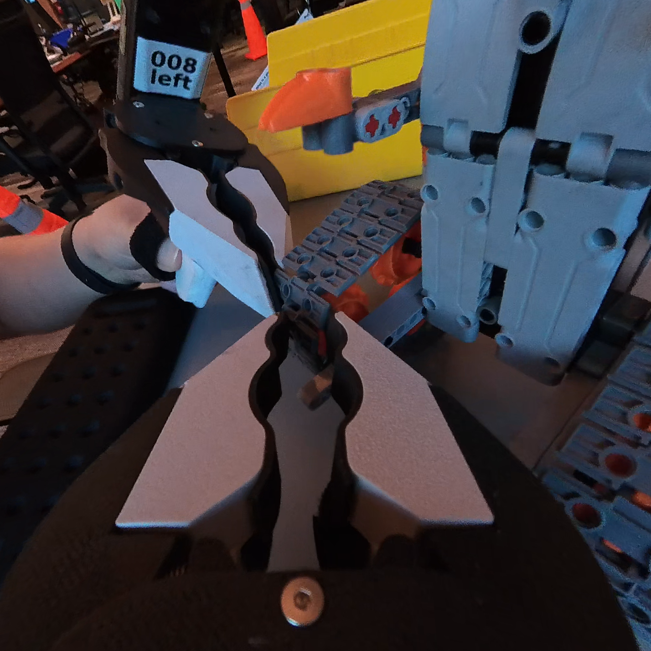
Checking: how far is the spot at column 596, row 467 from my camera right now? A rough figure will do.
~9 centimeters.
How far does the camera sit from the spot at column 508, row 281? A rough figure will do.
~12 centimeters.
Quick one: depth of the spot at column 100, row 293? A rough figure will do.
~30 centimeters.
